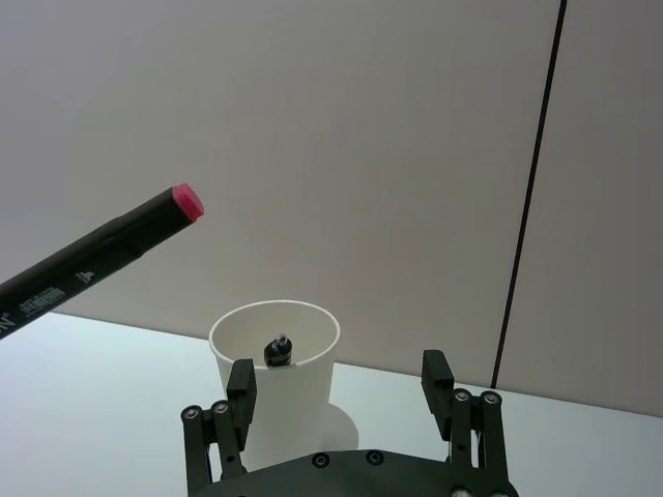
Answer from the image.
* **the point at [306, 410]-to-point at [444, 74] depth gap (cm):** 5.2
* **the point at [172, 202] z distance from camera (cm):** 14.2
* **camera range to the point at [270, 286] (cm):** 43.4
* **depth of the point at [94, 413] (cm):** 38.5
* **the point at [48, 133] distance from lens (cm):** 42.8
